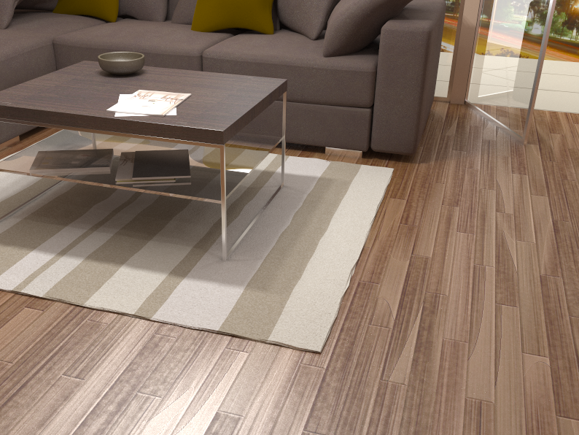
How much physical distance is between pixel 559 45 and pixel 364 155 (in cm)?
566

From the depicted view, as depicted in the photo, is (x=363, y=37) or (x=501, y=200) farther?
(x=363, y=37)

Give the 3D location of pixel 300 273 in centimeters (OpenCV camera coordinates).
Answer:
(4, 22, 257)

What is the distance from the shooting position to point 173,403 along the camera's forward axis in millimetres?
1873

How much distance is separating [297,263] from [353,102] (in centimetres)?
135

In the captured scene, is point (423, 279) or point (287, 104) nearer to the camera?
point (423, 279)

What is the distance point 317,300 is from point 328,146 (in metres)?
1.60

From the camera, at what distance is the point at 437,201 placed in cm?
326

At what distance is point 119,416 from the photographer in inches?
71.6

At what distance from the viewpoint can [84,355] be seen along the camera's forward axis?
81.2 inches

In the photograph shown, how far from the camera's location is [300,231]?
9.52ft

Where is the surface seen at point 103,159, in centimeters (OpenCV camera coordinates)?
(-83, -26, 287)

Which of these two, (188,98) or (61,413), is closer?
(61,413)

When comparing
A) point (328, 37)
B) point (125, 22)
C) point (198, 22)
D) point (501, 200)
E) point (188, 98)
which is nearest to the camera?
point (188, 98)

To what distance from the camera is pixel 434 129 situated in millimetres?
4344

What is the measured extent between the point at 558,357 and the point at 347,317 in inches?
28.0

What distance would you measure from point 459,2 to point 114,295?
3479 mm

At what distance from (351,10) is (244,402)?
239 cm

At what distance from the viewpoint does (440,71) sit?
16.1ft

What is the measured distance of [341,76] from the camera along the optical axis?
11.8 ft

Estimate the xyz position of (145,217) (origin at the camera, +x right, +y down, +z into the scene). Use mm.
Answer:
(-667, -1, 2985)

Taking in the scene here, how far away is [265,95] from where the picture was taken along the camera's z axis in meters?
2.85

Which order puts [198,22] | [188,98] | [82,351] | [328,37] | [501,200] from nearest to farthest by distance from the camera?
[82,351]
[188,98]
[501,200]
[328,37]
[198,22]
